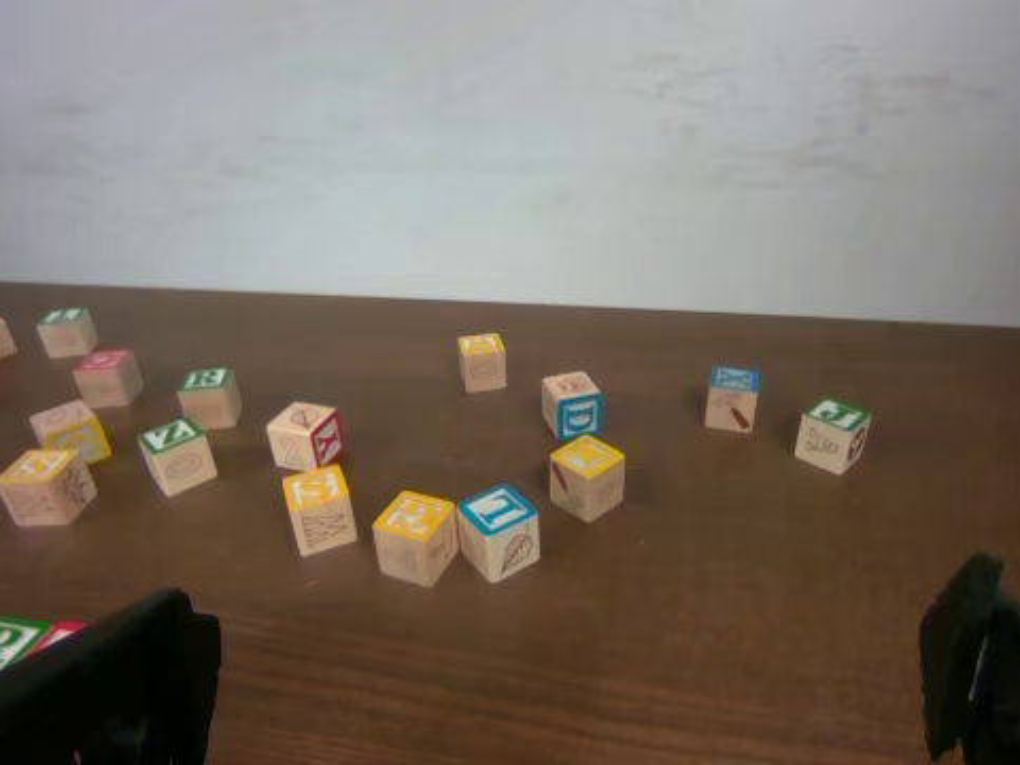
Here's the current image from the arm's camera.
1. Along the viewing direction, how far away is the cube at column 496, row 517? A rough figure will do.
33 cm
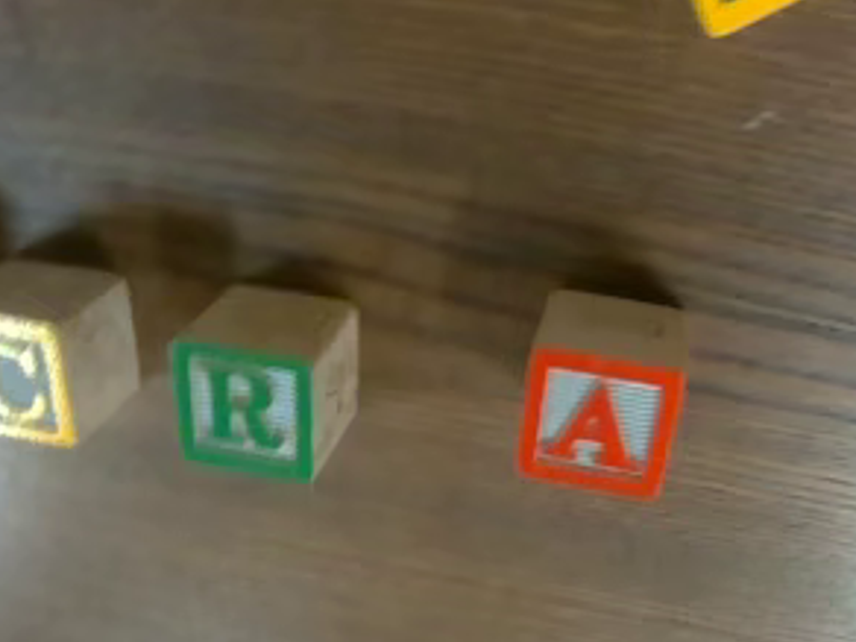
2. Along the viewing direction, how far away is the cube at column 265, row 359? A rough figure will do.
19 cm
